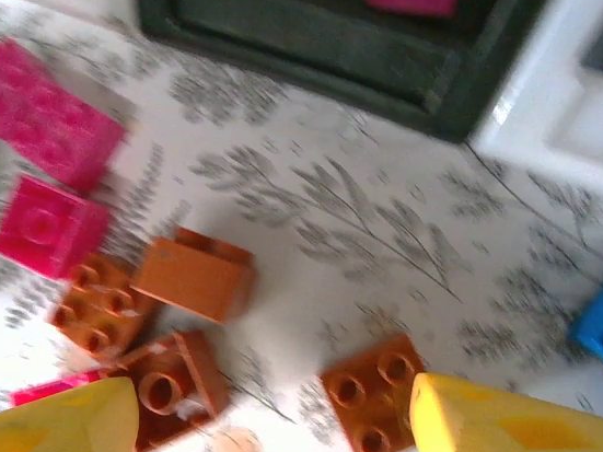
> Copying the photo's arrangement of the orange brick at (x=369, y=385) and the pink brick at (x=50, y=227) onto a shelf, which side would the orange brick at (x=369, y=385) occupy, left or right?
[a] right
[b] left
[a] right
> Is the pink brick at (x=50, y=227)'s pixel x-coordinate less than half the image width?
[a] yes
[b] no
[a] yes
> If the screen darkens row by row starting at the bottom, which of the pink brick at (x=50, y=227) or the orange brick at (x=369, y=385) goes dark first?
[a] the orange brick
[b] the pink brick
[a] the orange brick
